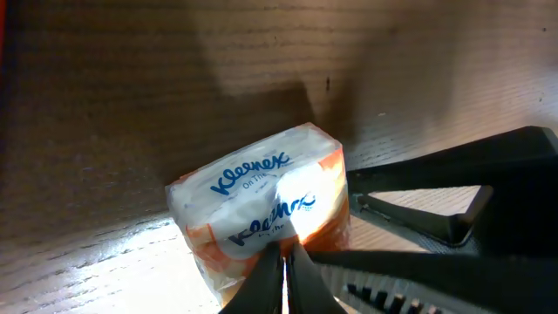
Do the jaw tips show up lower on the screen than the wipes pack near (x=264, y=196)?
Yes.
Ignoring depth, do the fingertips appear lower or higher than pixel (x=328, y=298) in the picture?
The fingertips are higher in the picture.
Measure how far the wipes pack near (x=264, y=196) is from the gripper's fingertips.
Measured from the fingertips, the wipes pack near (x=264, y=196) is 2.8 cm away.
